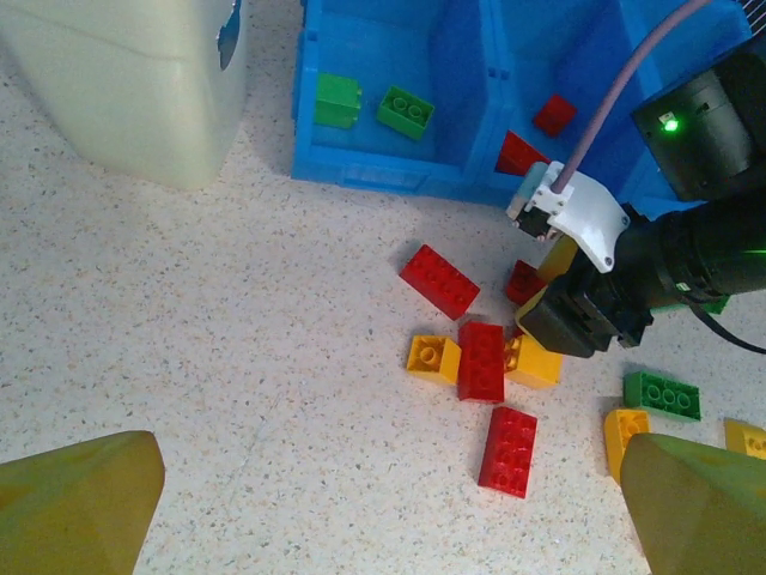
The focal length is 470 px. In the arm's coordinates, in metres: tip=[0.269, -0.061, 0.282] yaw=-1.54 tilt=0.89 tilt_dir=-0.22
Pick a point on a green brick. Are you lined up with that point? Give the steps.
Green brick: at (650, 392)
Where the gripper would land if lowered vertically: (285, 467)
Error right in the picture ≈ 0.318 m
Error up in the picture ≈ 0.064 m
Picture right, in the arm's axes = (cos(yaw), sin(yaw)) = (cos(-1.54), sin(-1.54)) = (0.031, -1.000)
Picture up, in the arm's axes = (-sin(yaw), cos(yaw)) = (1.000, 0.031)
Move = error right * picture right + error up * picture up = 0.318 * (0.031, -1.000) + 0.064 * (1.000, 0.031) = (0.074, -0.316) m
New position = tip + move = (0.269, -0.061) + (0.074, -0.316) = (0.343, -0.377) m
Length of the move = sqrt(0.074^2 + (-0.316)^2) = 0.325 m
Lined up (within 0.02 m)? 0.325 >= 0.02, so no
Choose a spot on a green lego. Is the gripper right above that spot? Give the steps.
Green lego: at (402, 113)
Where the gripper would land if lowered vertically: (285, 467)
Error right in the picture ≈ 0.084 m
Error up in the picture ≈ 0.319 m
Picture right, in the arm's axes = (cos(yaw), sin(yaw)) = (cos(-1.54), sin(-1.54)) = (0.031, -1.000)
Picture up, in the arm's axes = (-sin(yaw), cos(yaw)) = (1.000, 0.031)
Move = error right * picture right + error up * picture up = 0.084 * (0.031, -1.000) + 0.319 * (1.000, 0.031) = (0.322, -0.074) m
New position = tip + move = (0.269, -0.061) + (0.322, -0.074) = (0.591, -0.135) m
Length of the move = sqrt(0.322^2 + (-0.074)^2) = 0.330 m
Lined up (within 0.02 m)? 0.330 >= 0.02, so no
